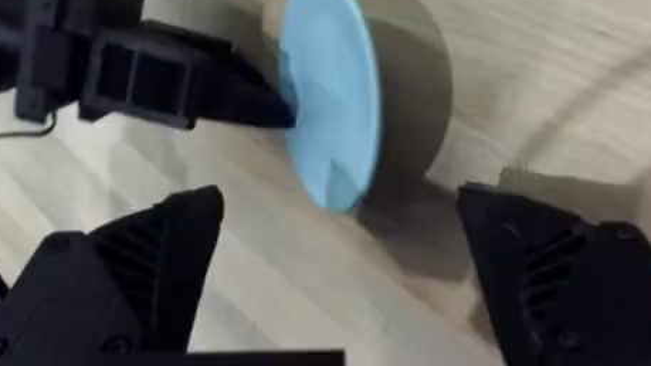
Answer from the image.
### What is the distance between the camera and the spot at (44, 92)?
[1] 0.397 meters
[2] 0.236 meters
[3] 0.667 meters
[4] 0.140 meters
2

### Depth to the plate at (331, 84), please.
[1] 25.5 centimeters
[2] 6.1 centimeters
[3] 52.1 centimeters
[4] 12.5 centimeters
1

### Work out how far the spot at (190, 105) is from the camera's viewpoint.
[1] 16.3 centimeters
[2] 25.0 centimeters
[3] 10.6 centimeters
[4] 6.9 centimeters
2

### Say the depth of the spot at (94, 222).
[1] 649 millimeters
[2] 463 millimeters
2

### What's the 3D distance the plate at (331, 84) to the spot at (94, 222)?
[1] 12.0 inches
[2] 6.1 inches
1

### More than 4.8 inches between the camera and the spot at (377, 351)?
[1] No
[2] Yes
2

